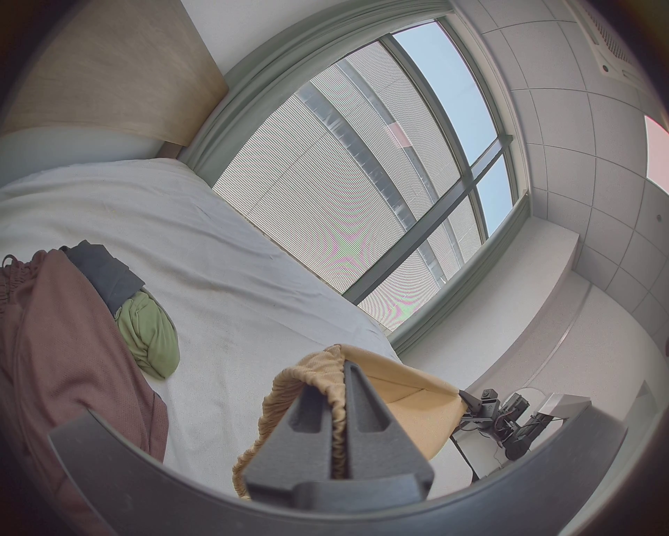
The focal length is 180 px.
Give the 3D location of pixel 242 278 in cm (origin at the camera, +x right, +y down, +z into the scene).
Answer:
(-29.0, 3.2, 53.8)

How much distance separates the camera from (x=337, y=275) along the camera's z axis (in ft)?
5.049

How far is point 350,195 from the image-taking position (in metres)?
1.255

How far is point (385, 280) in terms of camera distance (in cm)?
157.0

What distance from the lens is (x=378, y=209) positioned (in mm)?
1370

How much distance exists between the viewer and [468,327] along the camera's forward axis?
66.29 inches

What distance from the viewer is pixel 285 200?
1.133 m

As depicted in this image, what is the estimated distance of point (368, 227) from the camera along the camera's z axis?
141.9 cm

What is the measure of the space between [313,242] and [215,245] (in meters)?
0.842

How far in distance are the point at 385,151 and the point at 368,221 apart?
0.550 meters

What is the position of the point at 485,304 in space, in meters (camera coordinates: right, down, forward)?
(1.759, 0.423, 1.676)

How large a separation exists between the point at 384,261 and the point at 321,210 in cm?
71.1

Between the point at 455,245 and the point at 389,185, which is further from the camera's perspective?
the point at 455,245

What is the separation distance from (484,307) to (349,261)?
1.686 meters

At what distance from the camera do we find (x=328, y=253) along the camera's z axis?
55.77 inches

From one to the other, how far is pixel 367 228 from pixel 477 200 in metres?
1.304

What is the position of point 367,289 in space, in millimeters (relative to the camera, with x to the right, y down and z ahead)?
(294, 178, 1523)

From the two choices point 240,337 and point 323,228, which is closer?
point 240,337

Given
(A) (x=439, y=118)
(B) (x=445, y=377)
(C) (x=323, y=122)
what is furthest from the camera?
(B) (x=445, y=377)

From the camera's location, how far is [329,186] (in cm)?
118.0

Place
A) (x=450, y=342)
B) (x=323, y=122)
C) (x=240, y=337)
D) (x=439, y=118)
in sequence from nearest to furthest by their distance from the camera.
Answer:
1. (x=240, y=337)
2. (x=323, y=122)
3. (x=439, y=118)
4. (x=450, y=342)

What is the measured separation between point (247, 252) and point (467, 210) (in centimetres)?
201.7

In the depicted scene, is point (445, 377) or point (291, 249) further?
point (445, 377)
